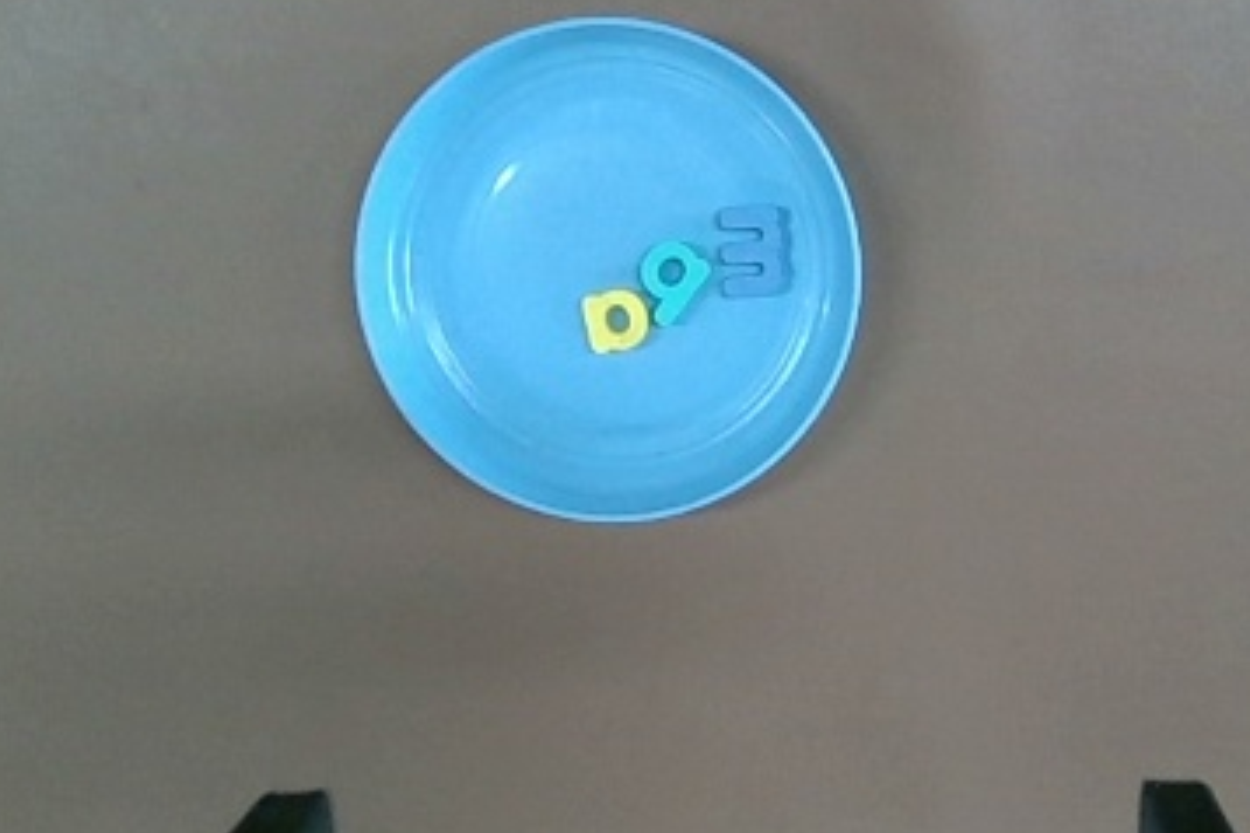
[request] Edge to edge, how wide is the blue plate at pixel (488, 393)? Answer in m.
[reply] ~0.198 m
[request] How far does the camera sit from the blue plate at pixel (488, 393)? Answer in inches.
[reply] ~21.7 in
